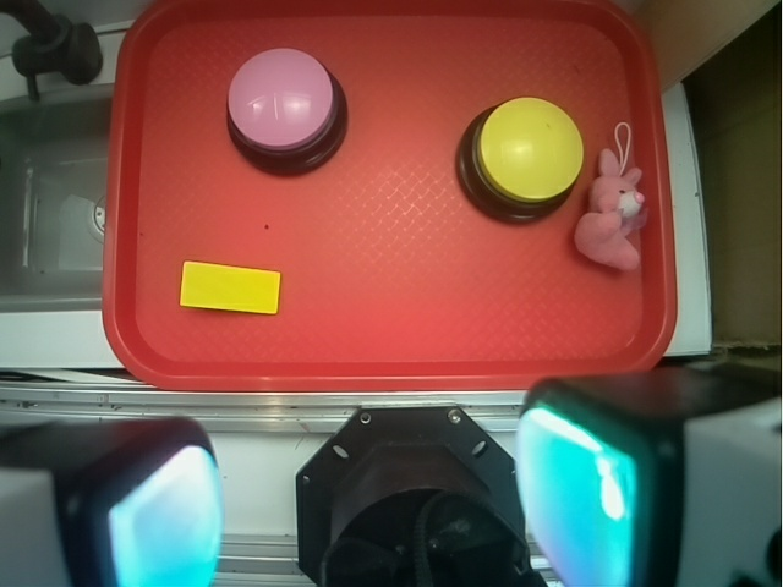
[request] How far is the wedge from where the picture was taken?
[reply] ~0.273 metres
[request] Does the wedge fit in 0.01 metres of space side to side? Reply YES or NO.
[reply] NO
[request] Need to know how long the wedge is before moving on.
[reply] ~0.064 metres
